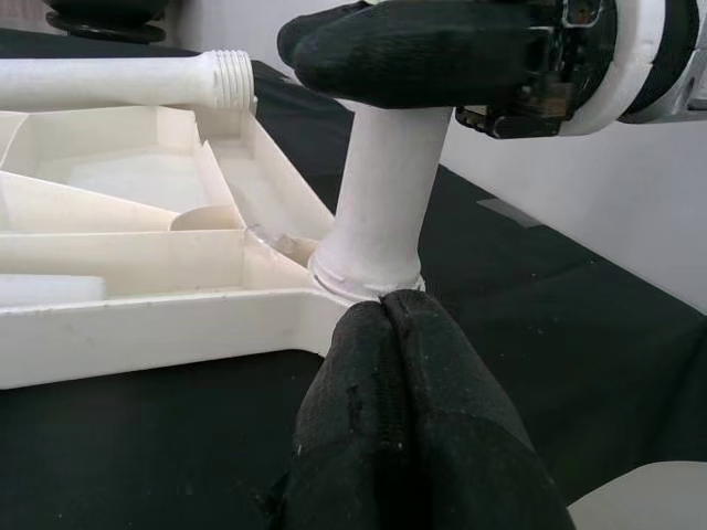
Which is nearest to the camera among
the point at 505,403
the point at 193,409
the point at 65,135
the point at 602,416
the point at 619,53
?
the point at 505,403

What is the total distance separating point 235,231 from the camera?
0.23 m

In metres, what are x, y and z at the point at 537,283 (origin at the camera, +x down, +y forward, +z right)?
(0.013, 0.343, 0.138)

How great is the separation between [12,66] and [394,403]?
397 mm

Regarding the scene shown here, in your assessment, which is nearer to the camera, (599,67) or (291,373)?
(599,67)

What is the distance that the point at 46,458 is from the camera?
0.521ft

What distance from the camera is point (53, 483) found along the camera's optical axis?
0.15m

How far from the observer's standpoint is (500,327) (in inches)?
11.18

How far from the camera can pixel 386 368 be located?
69mm

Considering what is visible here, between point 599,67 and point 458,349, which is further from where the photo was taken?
point 599,67

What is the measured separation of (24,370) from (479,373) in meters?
0.18

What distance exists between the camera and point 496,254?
37.0 centimetres

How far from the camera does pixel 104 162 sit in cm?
33.7

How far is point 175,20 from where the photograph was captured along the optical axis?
45.84 inches

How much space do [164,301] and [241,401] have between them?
54 millimetres

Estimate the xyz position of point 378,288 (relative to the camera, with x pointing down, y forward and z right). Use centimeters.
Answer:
(1.0, 20.1, 0.9)

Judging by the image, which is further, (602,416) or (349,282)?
(602,416)

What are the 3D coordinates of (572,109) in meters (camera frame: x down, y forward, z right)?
(-0.051, 0.144, 0.070)

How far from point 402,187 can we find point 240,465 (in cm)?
12.5

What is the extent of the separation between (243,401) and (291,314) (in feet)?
0.14

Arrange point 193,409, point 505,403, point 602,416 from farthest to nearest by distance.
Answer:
point 602,416, point 193,409, point 505,403

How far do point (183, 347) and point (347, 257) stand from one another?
3.21 inches

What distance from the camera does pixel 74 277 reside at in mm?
192
